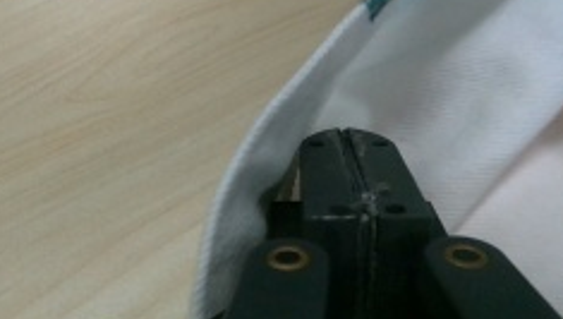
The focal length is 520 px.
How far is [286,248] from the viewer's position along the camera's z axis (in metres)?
0.075

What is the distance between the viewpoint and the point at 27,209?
0.183 meters

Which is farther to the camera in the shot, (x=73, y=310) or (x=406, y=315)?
(x=73, y=310)

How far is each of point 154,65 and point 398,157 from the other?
0.133 meters

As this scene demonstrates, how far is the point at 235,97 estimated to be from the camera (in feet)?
0.639

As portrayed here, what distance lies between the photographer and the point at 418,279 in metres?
0.073

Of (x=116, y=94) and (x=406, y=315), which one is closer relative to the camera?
(x=406, y=315)

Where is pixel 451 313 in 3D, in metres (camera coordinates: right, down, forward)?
(0.020, 0.018, 0.061)

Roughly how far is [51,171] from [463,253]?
157 mm

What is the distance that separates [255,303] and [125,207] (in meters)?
0.128

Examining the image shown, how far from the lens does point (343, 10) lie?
20.8 cm

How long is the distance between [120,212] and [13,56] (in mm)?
82

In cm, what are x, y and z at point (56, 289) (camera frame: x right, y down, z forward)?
(-7.3, 4.2, 17.2)

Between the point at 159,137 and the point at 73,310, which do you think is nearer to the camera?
the point at 73,310

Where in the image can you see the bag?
(322, 125)

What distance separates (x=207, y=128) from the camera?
0.624ft

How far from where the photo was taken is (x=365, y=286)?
8.0 centimetres

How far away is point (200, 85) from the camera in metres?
0.198
